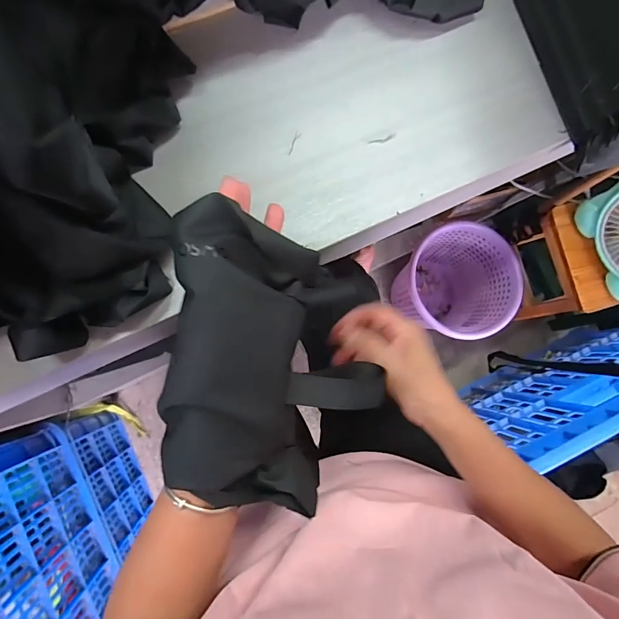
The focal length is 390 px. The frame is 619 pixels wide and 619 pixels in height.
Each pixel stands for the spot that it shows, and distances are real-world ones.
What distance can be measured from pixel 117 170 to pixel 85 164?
79 millimetres

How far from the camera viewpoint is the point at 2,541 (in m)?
0.545

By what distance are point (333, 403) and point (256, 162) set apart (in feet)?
0.875

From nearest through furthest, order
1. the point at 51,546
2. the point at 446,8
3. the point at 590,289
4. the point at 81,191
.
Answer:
the point at 81,191 < the point at 446,8 < the point at 51,546 < the point at 590,289

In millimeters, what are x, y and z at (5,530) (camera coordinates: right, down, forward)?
(-435, 317, 555)

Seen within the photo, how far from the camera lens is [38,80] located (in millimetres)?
223

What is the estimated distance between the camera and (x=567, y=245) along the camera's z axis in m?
0.772

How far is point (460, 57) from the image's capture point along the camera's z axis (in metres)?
0.454

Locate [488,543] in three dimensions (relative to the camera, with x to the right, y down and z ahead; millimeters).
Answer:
(129, 169, 279)

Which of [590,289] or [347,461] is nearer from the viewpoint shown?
[347,461]

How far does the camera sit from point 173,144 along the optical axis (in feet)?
1.325

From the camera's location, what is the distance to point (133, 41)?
0.363m

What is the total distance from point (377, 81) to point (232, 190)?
271 millimetres

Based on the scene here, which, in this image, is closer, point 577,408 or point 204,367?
point 204,367

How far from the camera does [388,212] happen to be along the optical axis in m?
0.425

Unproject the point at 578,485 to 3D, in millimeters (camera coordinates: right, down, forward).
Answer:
(684, 448, 984)

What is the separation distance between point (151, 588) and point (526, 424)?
2.199 feet

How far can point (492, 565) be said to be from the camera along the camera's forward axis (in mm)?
254

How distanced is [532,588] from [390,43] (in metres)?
0.524

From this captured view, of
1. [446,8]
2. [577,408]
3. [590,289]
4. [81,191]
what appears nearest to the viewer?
[81,191]

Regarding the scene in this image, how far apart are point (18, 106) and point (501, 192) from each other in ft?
2.826

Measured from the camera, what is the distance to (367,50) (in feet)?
1.456

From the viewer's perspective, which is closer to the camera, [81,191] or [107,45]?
[81,191]
